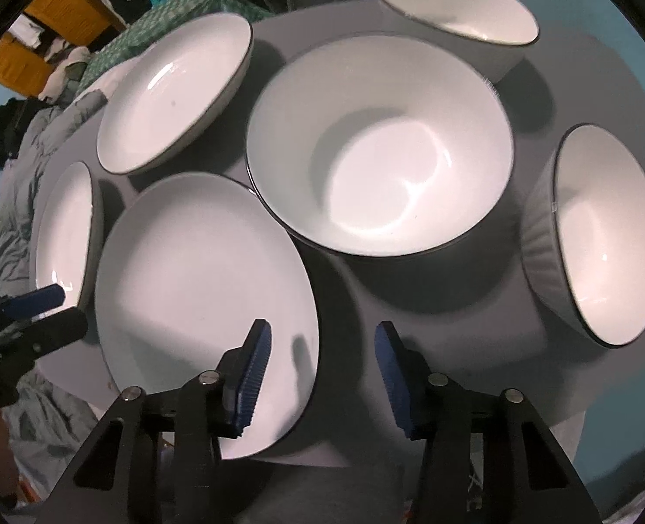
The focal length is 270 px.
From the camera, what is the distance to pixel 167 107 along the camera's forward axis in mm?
168

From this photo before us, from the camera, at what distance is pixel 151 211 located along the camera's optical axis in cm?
14.1

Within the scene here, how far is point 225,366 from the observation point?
82mm

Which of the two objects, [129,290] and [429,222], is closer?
[429,222]

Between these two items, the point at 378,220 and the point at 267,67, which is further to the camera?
the point at 267,67

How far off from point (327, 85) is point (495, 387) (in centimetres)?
18.0

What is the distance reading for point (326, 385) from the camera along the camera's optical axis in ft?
0.446

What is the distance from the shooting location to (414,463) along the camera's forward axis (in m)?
0.120

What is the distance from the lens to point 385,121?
13.2cm

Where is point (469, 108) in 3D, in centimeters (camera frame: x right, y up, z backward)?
(6.8, 7.0, -9.5)

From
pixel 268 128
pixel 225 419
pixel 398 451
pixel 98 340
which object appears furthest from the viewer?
pixel 98 340

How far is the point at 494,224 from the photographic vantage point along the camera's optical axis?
0.124 meters

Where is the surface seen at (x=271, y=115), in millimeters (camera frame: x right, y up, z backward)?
(-21, 62, -100)

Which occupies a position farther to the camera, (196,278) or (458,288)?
(196,278)

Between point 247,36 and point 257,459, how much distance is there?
0.958ft

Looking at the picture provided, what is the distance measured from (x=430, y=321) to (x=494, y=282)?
0.136 ft

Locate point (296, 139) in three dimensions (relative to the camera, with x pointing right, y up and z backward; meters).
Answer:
(-0.012, 0.056, -0.115)

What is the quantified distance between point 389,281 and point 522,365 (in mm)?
95

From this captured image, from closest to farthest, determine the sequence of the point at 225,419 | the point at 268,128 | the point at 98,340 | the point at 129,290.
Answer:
the point at 225,419, the point at 268,128, the point at 129,290, the point at 98,340

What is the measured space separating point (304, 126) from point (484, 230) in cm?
10.7

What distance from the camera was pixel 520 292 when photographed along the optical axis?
0.118 metres

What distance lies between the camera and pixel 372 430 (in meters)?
0.128

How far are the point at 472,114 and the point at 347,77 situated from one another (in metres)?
0.062
